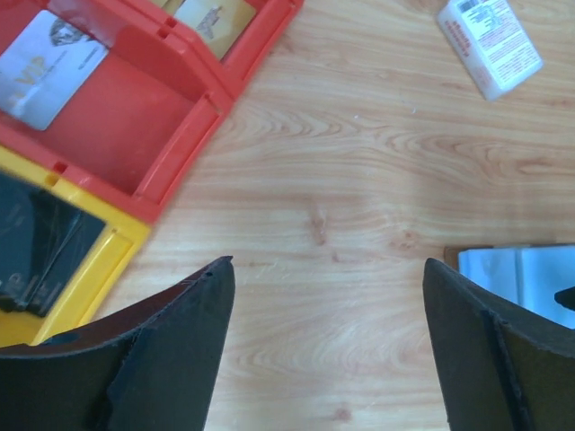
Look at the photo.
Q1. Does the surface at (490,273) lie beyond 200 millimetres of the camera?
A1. yes

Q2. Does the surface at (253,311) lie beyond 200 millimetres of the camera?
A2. yes

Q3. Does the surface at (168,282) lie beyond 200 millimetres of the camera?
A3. yes

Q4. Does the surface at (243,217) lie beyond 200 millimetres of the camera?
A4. yes

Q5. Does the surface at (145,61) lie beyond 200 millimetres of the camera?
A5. yes

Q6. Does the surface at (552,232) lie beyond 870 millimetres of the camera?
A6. no

